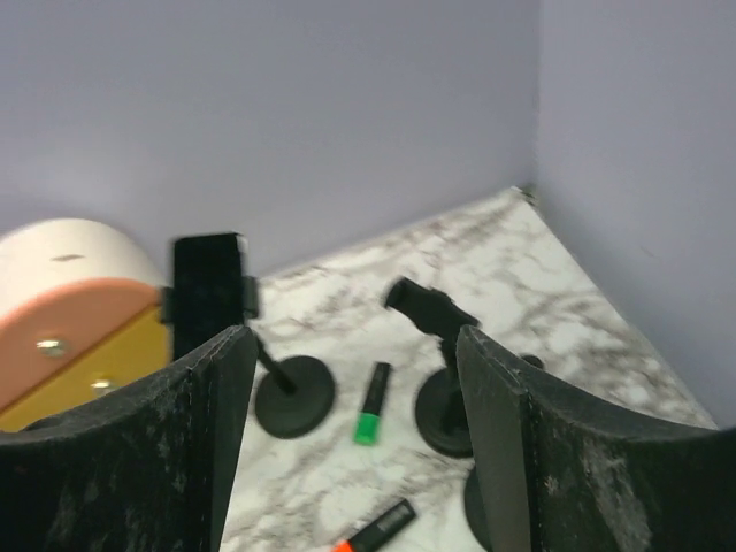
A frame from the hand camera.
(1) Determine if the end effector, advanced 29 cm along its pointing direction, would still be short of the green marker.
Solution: No
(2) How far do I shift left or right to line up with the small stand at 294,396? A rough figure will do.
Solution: 9 cm to the left.
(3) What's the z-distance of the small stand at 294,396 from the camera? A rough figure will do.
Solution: Roughly 57 cm.
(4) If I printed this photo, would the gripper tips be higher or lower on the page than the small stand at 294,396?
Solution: Higher.
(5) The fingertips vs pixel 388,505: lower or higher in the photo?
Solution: Higher.
